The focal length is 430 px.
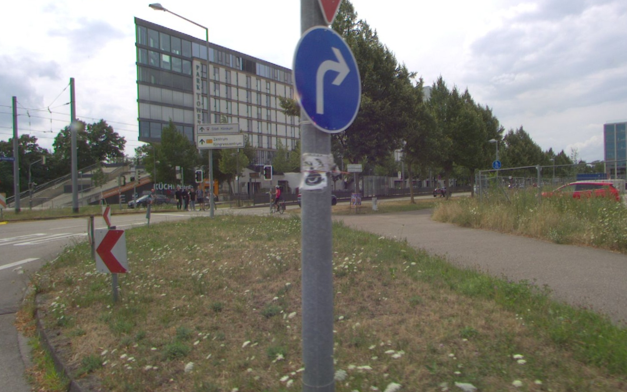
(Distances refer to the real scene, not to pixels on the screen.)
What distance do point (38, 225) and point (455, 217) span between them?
1833cm

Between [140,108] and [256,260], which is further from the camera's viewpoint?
[140,108]

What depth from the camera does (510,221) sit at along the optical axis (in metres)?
12.5

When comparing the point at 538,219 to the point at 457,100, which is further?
the point at 457,100

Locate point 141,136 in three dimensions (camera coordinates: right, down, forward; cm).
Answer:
(-2810, -939, 7174)

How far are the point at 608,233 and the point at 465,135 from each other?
38.6 meters

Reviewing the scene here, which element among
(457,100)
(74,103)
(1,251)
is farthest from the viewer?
(457,100)

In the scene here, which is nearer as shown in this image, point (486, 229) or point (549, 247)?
point (549, 247)

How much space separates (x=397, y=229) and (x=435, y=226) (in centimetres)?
153

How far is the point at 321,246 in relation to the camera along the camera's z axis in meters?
10.1

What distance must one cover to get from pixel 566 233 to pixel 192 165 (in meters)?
54.8

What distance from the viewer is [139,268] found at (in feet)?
24.8

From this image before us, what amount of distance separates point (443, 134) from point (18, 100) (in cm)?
3787

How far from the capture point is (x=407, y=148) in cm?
3873

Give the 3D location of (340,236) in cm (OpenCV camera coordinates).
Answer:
(80, 115, 1255)

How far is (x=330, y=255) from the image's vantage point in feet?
28.8

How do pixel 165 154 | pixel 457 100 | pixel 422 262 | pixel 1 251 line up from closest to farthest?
1. pixel 422 262
2. pixel 1 251
3. pixel 457 100
4. pixel 165 154

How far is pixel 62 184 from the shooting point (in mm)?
74680

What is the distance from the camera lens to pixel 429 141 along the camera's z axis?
41555mm

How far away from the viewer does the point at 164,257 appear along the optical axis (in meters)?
7.89

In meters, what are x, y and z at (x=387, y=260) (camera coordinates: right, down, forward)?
(1.39, 1.15, 7.89)

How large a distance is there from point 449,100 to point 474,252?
1590 inches

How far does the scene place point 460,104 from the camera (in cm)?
4626
